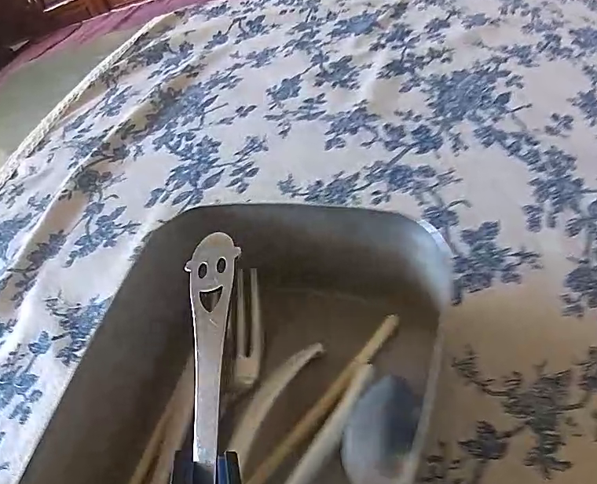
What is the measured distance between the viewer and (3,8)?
1.496 meters

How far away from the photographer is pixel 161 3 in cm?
121.2

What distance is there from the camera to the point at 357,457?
158mm

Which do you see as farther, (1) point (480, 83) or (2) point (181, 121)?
(2) point (181, 121)

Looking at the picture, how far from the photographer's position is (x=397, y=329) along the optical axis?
201 mm

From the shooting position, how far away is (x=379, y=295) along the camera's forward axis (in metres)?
0.207

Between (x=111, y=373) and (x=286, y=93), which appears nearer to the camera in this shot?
(x=111, y=373)

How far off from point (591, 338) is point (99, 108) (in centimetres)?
47.0

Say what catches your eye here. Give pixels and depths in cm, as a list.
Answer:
- smiley-face metal spoon (211,322): 14.5 cm
- metal tray (82,440): 15.7 cm

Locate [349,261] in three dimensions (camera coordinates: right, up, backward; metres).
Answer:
(0.021, -0.008, -0.201)

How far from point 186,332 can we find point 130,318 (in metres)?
0.036

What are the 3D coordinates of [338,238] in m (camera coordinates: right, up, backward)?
(0.016, 0.002, -0.194)

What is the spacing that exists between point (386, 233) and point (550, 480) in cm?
11.1

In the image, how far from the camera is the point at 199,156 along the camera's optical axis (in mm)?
341

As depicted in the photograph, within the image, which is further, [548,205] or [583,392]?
[548,205]

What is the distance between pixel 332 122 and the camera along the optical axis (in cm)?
32.5

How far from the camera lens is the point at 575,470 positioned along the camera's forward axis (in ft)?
0.480

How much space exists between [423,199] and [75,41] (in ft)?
4.228
